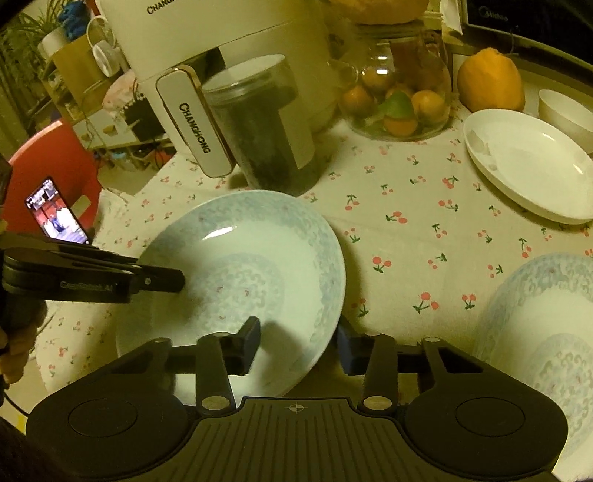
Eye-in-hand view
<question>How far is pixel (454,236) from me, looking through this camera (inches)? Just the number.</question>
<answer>7.0</answer>
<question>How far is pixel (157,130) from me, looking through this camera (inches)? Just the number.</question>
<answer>29.7</answer>
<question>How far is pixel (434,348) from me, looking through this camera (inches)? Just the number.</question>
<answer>3.2</answer>
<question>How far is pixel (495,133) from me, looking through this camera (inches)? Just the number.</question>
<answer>8.7</answer>
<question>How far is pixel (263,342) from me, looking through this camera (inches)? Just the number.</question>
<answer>6.4</answer>
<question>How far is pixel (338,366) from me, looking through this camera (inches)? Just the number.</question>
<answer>5.8</answer>
